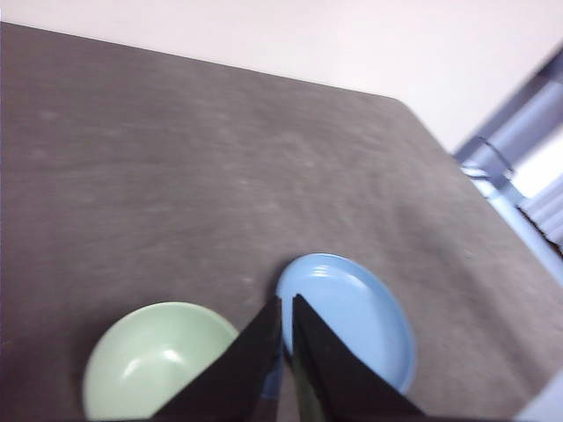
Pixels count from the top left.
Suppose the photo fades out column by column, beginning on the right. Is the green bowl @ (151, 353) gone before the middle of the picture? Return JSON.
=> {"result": "no"}
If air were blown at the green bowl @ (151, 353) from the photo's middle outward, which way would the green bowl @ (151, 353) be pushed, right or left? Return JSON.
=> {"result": "left"}
